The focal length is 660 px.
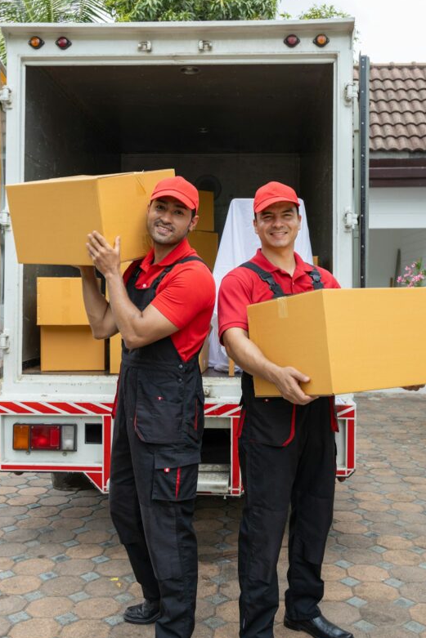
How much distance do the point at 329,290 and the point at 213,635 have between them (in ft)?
4.95

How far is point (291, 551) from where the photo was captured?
261cm

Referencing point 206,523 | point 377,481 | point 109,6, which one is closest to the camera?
point 206,523

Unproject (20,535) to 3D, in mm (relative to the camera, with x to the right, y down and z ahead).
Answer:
(-1081, 1218, 3747)

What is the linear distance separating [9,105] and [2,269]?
0.81 m

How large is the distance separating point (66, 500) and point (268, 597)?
230 centimetres

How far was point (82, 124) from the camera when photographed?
4.56m

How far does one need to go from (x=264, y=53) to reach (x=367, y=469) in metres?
3.24

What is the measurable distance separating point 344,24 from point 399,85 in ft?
22.8

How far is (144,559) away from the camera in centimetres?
264

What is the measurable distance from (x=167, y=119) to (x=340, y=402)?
265 cm

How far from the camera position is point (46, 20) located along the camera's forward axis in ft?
39.1

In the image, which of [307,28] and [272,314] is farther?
[307,28]

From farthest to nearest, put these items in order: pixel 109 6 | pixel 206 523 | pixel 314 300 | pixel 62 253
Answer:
1. pixel 109 6
2. pixel 206 523
3. pixel 62 253
4. pixel 314 300

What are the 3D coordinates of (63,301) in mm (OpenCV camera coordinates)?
(-775, -89, 3411)

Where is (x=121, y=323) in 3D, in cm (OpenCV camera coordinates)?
(-31, 1, 225)

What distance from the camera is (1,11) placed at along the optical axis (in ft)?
40.8

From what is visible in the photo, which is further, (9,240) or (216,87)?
(216,87)

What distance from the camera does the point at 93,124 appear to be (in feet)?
15.6

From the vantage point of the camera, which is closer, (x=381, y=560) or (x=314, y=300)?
(x=314, y=300)

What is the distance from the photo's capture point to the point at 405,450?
18.6 ft

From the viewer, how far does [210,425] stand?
326cm

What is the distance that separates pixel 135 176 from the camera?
2503 mm
